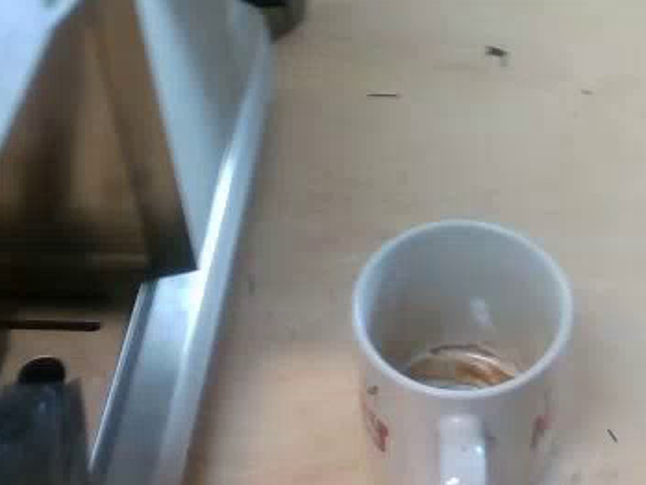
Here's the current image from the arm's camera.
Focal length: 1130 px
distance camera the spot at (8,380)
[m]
0.454m

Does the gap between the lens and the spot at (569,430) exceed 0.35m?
Yes

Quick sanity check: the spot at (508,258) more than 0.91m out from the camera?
No

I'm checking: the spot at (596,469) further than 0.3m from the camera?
Yes

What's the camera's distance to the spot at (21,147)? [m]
0.448m

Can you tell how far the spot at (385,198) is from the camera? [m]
0.577m

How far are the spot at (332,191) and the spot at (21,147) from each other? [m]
0.182m

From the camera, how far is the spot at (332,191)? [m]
0.583m

